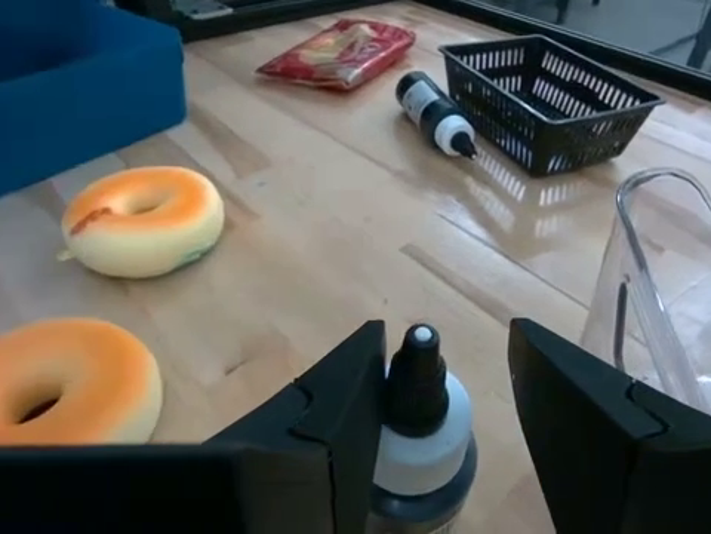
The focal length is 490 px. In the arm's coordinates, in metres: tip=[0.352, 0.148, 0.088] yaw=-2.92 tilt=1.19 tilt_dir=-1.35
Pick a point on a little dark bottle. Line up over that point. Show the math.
Little dark bottle: at (418, 423)
Going straight down, the gripper lands at: (443, 522)
Error right in the image ≈ -0.010 m
Error up in the image ≈ -0.017 m (measured parallel to the ground, though from here the point appears above the landing spot)
Image right, in the arm's axes = (cos(yaw), sin(yaw)) = (cos(-2.92), sin(-2.92)) = (-0.976, -0.220)
Image up, in the arm's axes = (-sin(yaw), cos(yaw)) = (0.220, -0.976)
Move = error right · image right + error up · image up = -0.010 · (-0.976, -0.220) + (-0.017) · (0.220, -0.976) = (0.006, 0.019) m
New position = tip + move = (0.352, 0.148) + (0.006, 0.019) = (0.358, 0.167) m
Length of the move = √(0.006² + 0.019²) = 0.01992 m
Lined up before moving (within 0.02 m)? 0.01992 < 0.02, so yes
